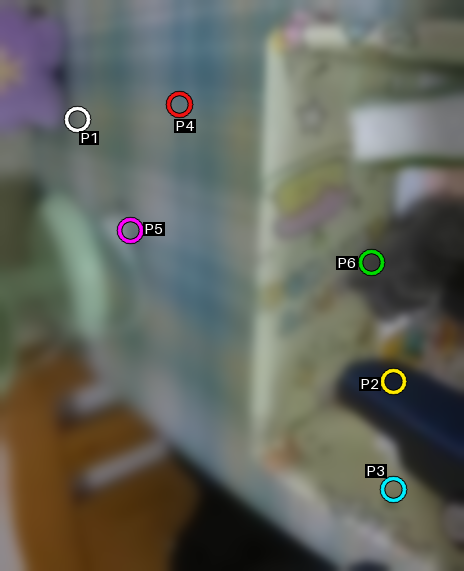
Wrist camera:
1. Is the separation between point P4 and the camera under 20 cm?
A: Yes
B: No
B
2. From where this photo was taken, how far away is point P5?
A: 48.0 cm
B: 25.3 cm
A
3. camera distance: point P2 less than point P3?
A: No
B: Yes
B
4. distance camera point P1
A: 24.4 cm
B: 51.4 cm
B
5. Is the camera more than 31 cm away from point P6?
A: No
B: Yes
A
